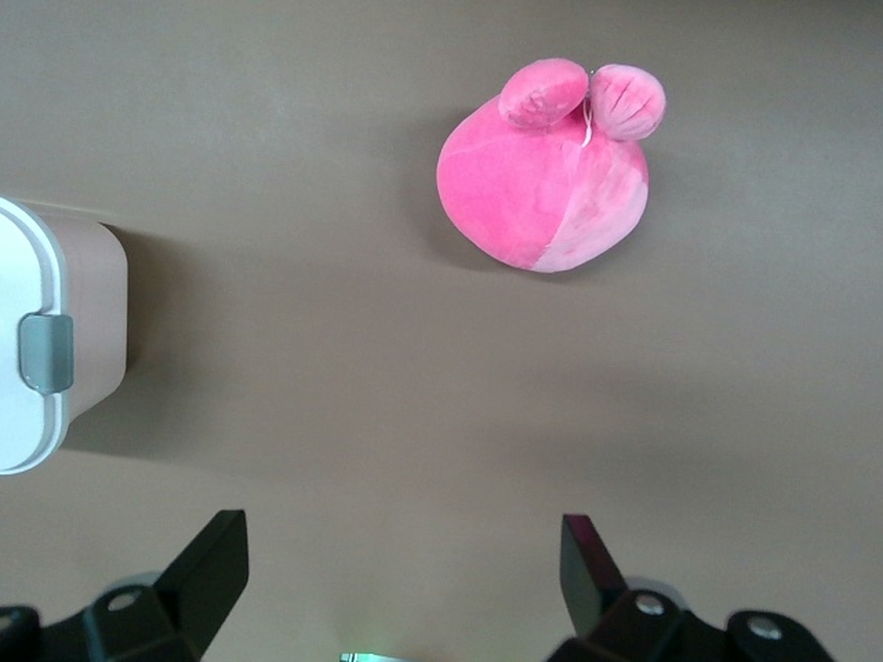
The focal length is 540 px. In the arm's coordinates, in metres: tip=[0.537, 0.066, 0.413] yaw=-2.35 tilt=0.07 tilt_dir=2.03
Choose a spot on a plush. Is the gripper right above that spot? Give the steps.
Plush: pixel (541, 175)
Going straight down, the gripper lands at: (440, 317)
Error right in the picture ≈ 0.081 m
Error up in the picture ≈ 0.130 m
Picture right, in the arm's axes = (cos(yaw), sin(yaw)) = (cos(-2.35), sin(-2.35)) = (-0.703, -0.711)
Picture up, in the arm's axes = (-sin(yaw), cos(yaw)) = (0.711, -0.703)
Move = error right · picture right + error up · picture up = 0.081 · (-0.703, -0.711) + 0.130 · (0.711, -0.703) = (0.035, -0.149) m
Goal = tip + move = (0.537, 0.066) + (0.035, -0.149) = (0.572, -0.083) m
Distance to move = √(0.035² + (-0.149)²) = 0.153 m
Lined up (within 0.02 m)? 0.153 ≥ 0.02, so no
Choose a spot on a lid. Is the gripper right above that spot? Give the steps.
Lid: pixel (35, 324)
Going straight down, the gripper lands at: (440, 317)
Error right in the picture ≈ -0.323 m
Error up in the picture ≈ 0.021 m
Picture right, in the arm's axes = (cos(yaw), sin(yaw)) = (cos(-2.35), sin(-2.35)) = (-0.703, -0.711)
Picture up, in the arm's axes = (-sin(yaw), cos(yaw)) = (0.711, -0.703)
Move = error right · picture right + error up · picture up = -0.323 · (-0.703, -0.711) + 0.021 · (0.711, -0.703) = (0.242, 0.215) m
Goal = tip + move = (0.537, 0.066) + (0.242, 0.215) = (0.779, 0.281) m
Distance to move = √(0.242² + 0.215²) = 0.324 m
Lined up (within 0.02 m)? 0.324 ≥ 0.02, so no
